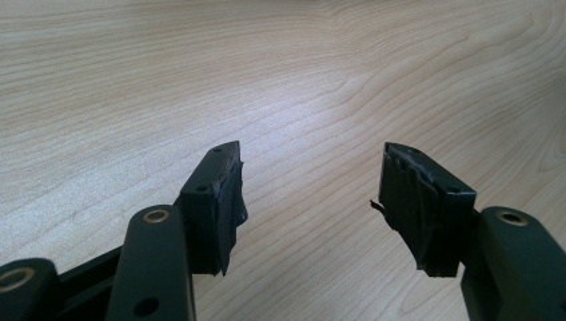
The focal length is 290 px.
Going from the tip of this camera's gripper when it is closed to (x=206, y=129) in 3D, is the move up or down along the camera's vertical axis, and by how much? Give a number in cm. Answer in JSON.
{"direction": "up", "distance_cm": 2.2}

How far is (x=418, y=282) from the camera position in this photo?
16.1 centimetres

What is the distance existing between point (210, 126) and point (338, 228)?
8.5 cm

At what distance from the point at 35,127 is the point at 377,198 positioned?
6.62 inches

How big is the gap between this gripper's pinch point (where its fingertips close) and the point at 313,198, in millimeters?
44

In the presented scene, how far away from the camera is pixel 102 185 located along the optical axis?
120 millimetres

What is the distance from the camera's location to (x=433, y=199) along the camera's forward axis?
7.3 cm

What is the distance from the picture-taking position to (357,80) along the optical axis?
0.629ft

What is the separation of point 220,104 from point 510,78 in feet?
0.89

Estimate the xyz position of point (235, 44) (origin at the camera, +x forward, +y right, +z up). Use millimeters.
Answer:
(166, -26, 66)

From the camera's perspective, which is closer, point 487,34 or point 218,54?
point 218,54

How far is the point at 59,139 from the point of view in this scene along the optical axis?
4.69 inches

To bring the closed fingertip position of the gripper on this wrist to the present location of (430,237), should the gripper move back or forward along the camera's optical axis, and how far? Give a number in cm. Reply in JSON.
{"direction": "back", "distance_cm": 3.9}

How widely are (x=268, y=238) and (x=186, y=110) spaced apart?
0.245 ft

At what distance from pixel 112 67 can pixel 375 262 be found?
0.542 ft

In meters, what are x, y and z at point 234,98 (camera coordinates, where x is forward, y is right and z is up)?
(0.155, -0.025, 0.033)

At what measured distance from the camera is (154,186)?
127 millimetres

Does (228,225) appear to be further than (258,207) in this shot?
No

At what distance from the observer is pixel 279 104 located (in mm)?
164

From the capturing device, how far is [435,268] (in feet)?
0.25

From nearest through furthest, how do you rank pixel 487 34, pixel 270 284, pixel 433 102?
pixel 270 284 → pixel 433 102 → pixel 487 34

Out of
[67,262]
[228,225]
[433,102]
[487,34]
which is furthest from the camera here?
[487,34]

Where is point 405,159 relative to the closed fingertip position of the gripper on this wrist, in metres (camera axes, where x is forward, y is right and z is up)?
(-0.025, 0.027, 0.007)

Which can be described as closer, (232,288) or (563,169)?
(232,288)

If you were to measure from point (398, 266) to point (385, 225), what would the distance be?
0.076ft

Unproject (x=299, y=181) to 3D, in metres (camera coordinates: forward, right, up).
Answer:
(0.154, 0.010, -0.011)

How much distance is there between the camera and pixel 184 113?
142 mm
